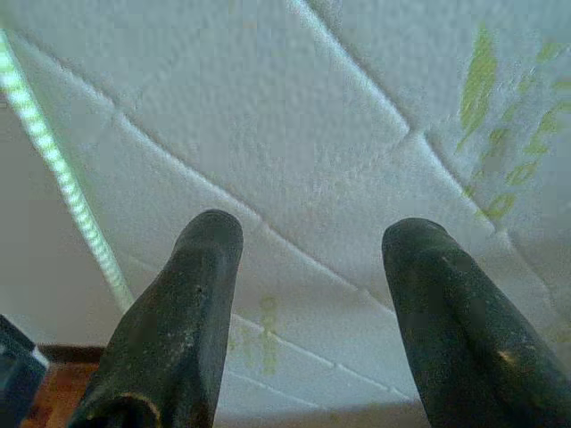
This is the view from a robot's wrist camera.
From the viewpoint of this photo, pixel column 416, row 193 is 194 mm away.
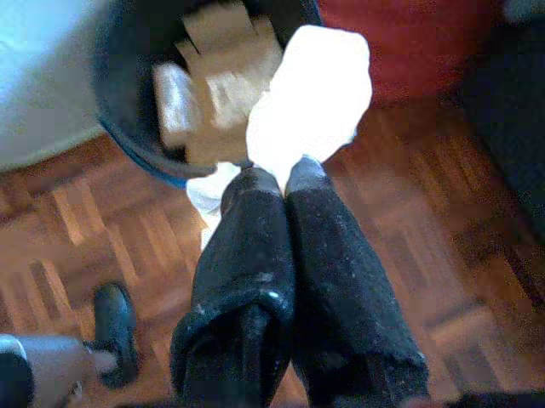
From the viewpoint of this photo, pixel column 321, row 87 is 106 mm away.
